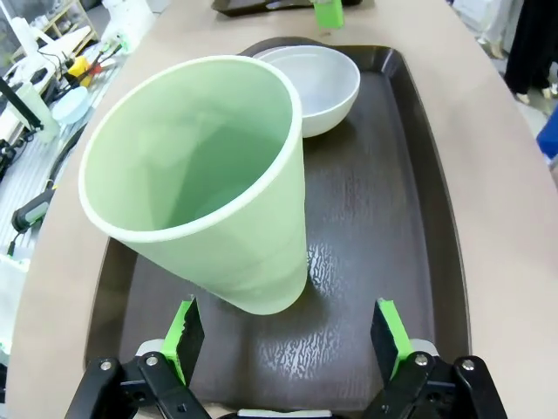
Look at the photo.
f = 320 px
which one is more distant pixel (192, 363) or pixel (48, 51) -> Pixel (48, 51).
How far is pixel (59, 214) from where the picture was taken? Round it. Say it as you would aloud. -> Thirty-two centimetres.
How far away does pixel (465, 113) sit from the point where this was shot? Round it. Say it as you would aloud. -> Thirty centimetres.
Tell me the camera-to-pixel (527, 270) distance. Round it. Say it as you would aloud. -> Twenty-one centimetres.
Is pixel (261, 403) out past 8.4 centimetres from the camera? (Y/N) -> Y.
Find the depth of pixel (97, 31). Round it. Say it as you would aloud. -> Two hundred eighty-two centimetres.
